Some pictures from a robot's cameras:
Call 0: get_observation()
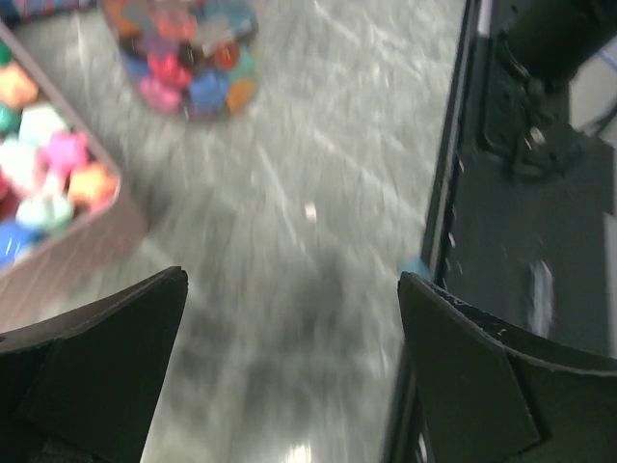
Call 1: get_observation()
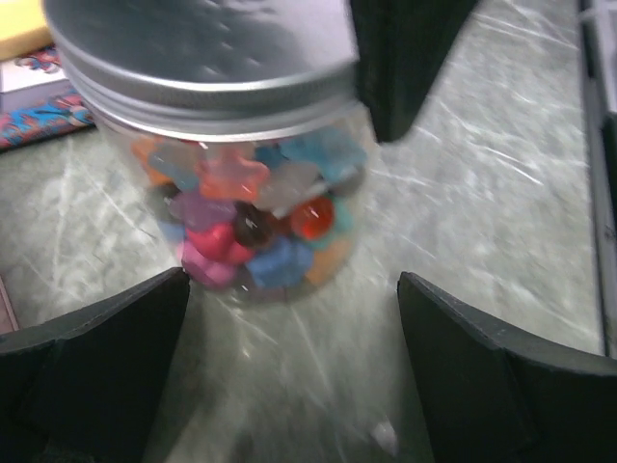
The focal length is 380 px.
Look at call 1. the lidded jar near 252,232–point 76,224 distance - 4.1 in
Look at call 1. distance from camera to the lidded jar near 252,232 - 4.4 in
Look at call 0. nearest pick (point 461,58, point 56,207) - Point 56,207
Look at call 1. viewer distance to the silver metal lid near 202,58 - 2.8 in
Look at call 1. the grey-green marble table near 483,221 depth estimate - 6.9 in
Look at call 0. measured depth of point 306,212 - 9.1 in
